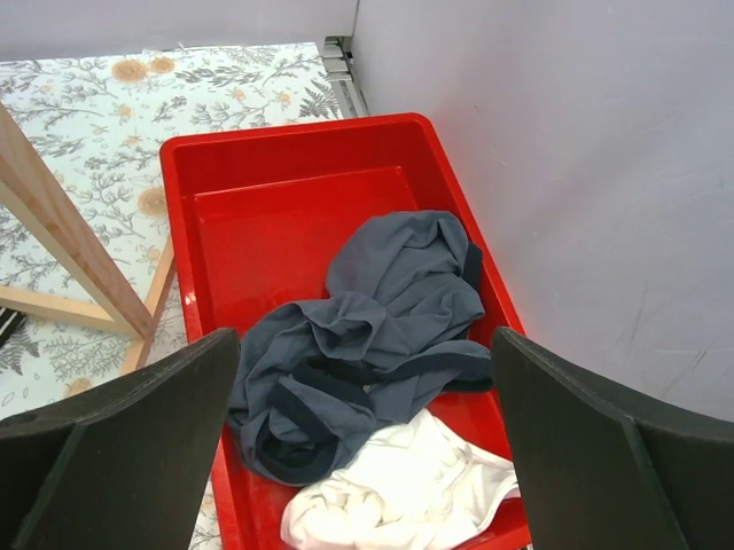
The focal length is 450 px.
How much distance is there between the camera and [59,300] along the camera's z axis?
1.273 feet

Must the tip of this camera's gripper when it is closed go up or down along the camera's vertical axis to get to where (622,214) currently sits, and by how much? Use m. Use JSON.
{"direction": "up", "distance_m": 0.064}

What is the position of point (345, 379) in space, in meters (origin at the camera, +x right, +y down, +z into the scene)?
(-0.019, 0.086, 0.390)

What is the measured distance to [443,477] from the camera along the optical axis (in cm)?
38.6

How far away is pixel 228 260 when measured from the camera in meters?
0.478

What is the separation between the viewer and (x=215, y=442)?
0.415ft

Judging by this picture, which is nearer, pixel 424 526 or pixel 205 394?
pixel 205 394

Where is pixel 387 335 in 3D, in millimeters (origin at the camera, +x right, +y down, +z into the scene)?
(18, 49, 405)

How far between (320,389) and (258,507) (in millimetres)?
120

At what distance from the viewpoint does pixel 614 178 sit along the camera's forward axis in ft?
1.012

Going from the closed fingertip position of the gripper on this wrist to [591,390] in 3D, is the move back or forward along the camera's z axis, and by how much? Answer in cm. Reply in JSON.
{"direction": "back", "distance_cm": 5.9}

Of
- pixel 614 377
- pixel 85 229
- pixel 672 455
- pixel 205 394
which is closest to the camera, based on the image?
pixel 672 455

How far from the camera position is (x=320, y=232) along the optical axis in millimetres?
514

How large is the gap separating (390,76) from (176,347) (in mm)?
425

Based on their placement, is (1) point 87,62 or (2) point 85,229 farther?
(1) point 87,62

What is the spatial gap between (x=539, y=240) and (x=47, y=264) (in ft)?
1.551

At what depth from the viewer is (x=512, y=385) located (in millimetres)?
127

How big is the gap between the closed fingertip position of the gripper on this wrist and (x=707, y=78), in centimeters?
24.4

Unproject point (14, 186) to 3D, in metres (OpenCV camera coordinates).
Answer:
(-0.157, -0.042, 0.198)

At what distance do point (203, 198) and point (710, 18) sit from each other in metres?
0.453

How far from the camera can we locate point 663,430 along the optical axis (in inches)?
2.55

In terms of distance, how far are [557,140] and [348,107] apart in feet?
1.159

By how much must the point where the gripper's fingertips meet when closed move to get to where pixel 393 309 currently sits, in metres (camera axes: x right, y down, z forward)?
(0.027, 0.009, 0.279)

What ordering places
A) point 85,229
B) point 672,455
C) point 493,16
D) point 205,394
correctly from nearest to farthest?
point 672,455, point 205,394, point 85,229, point 493,16

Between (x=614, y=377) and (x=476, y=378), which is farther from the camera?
(x=476, y=378)

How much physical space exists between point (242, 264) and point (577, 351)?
13.18 inches

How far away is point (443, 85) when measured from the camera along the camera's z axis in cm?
47.9
